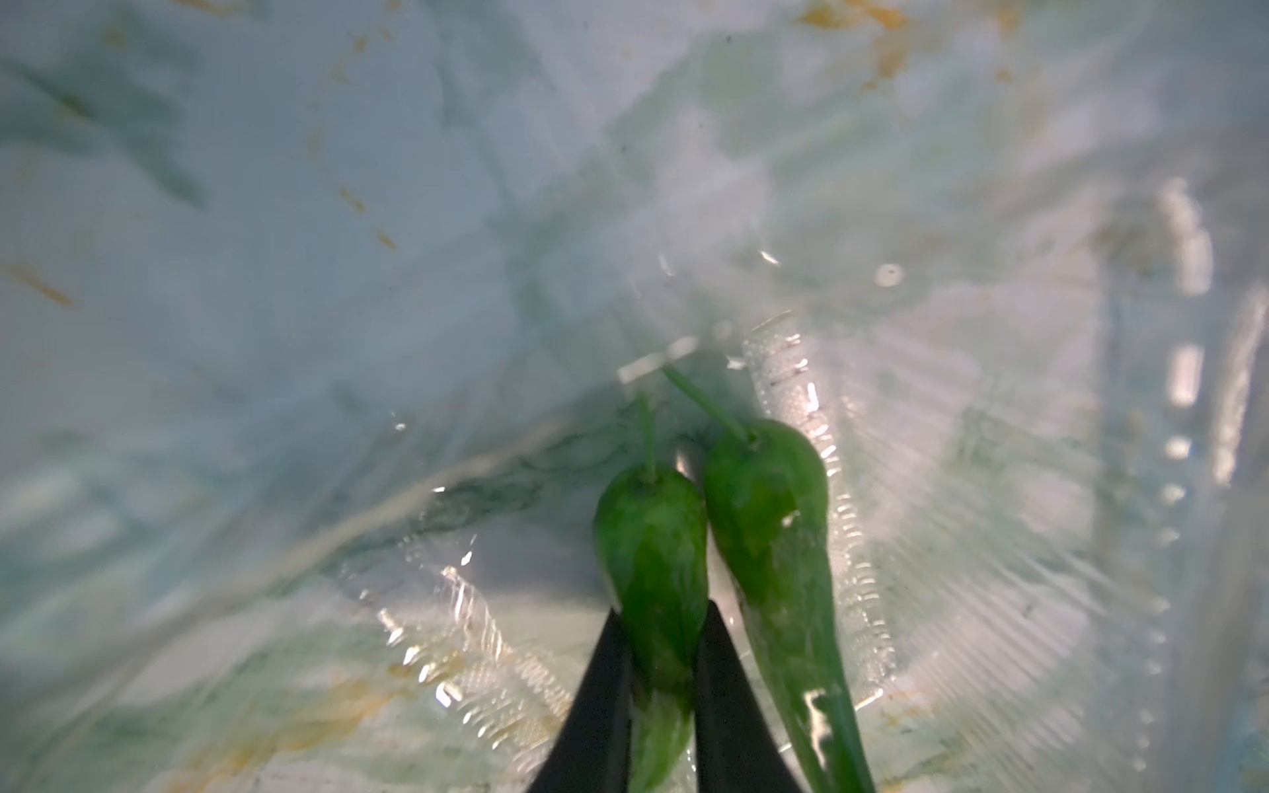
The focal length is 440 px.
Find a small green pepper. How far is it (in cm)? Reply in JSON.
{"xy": [650, 516], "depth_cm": 7.9}
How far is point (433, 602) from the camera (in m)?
0.090
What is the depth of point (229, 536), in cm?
7.7
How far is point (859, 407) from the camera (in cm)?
9.7
